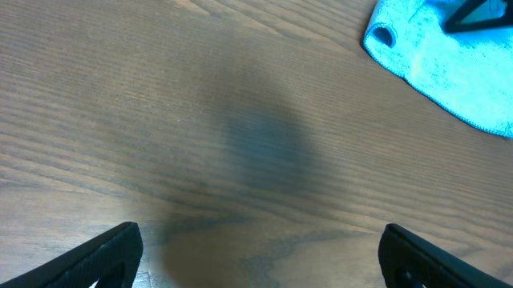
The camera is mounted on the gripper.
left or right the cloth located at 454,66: Right
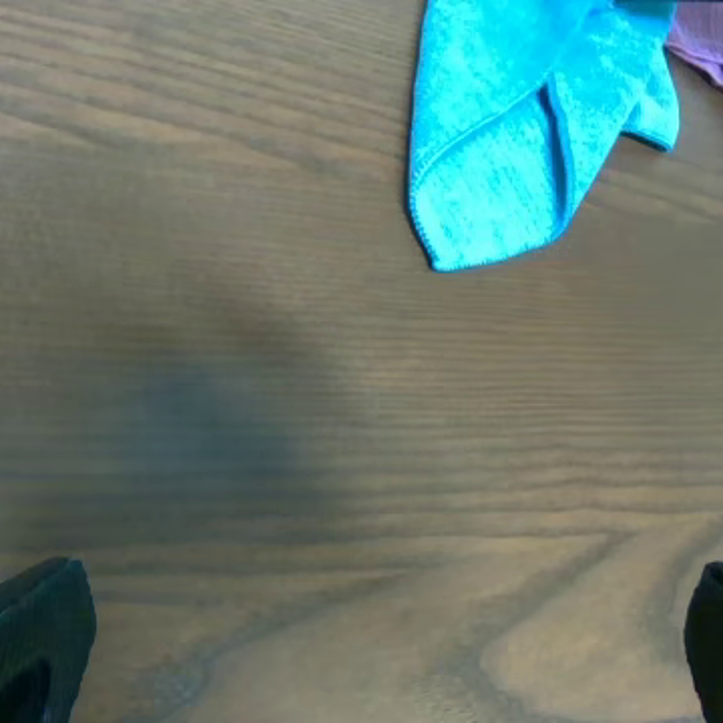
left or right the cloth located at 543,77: Right
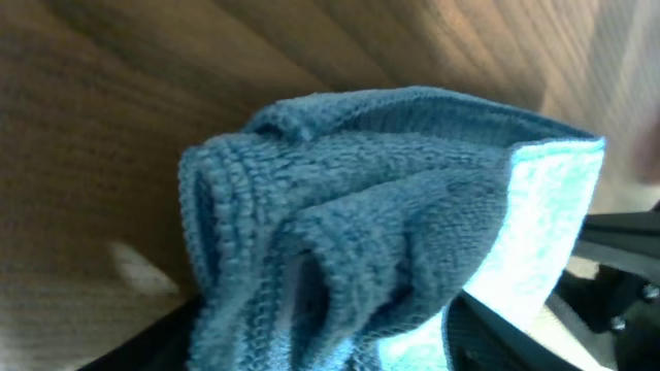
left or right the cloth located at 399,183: Right
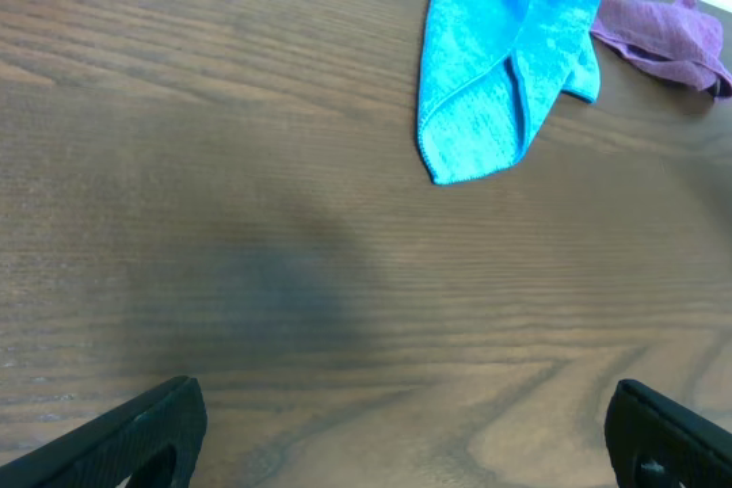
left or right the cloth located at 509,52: Right
